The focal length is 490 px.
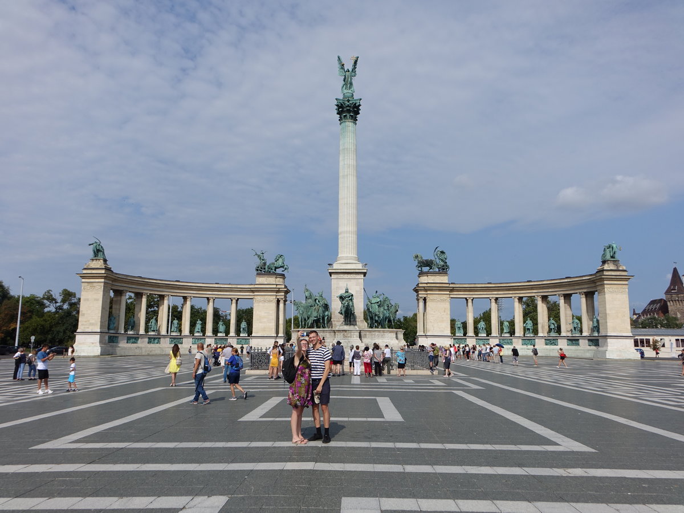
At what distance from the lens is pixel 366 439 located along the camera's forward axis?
10.2 meters

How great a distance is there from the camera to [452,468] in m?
7.93

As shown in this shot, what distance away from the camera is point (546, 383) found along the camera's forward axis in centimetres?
2488

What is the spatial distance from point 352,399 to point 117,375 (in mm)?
17707

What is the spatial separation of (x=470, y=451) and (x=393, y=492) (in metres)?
3.14

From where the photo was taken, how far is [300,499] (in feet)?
21.0

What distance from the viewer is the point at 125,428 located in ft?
37.7

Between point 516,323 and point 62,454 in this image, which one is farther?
point 516,323

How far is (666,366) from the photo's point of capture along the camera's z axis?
43312 millimetres

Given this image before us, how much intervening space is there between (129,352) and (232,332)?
50.4 ft

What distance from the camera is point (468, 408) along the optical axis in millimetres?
14953

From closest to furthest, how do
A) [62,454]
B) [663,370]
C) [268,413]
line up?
[62,454] → [268,413] → [663,370]

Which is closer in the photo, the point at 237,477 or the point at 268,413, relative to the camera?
the point at 237,477

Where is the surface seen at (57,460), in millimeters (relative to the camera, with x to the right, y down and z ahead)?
(-4938, 3534, 8492)

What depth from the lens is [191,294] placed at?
76.3m

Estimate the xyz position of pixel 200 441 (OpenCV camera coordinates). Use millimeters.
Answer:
(-2891, 3775, 9992)

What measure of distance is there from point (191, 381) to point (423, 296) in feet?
185

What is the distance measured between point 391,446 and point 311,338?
266 cm

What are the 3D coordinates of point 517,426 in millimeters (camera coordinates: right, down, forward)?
(4271, 4146, 11930)

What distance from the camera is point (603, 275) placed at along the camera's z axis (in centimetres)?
6300

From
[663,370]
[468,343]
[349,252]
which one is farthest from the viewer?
[468,343]

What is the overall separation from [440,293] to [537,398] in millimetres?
58996
